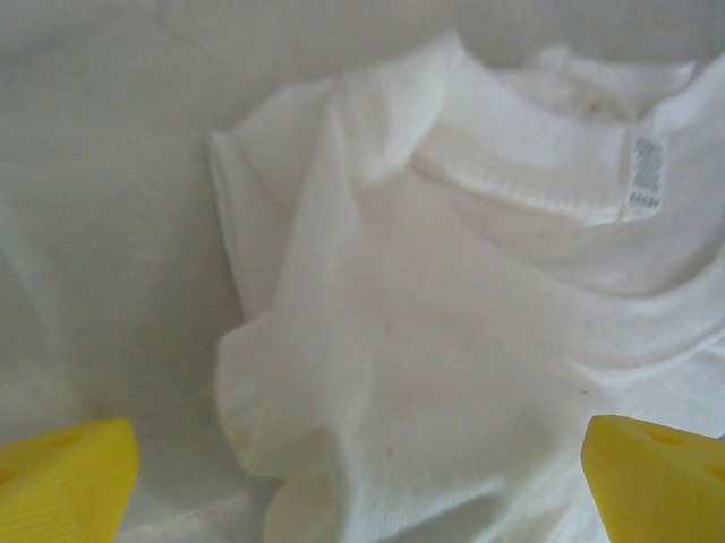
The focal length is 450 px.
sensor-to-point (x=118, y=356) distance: 10 cm.
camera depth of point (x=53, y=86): 9 cm.
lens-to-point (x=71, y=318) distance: 9 cm.
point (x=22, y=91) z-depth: 9 cm.
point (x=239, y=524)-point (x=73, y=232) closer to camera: Point (x=73, y=232).
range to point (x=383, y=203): 11 cm.
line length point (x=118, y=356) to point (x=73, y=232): 3 cm.
